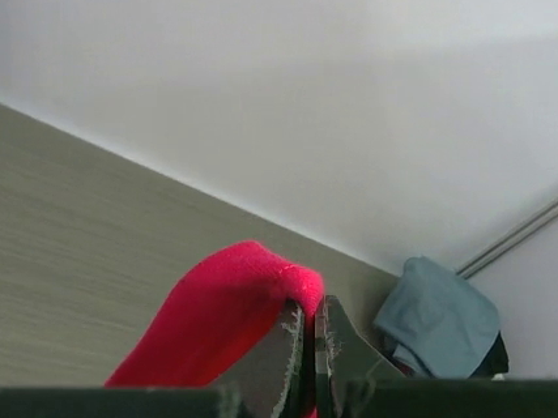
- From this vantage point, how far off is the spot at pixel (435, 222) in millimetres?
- 1088 millimetres
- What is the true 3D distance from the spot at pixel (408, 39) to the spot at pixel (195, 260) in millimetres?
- 490 millimetres
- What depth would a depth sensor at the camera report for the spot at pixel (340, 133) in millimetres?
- 914 millimetres
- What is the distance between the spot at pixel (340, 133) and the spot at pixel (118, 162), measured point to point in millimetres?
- 385 millimetres
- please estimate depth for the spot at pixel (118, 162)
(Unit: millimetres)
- 900 millimetres
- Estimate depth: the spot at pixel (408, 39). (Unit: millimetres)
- 795 millimetres
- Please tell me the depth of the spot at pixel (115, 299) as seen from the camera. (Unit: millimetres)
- 728 millimetres
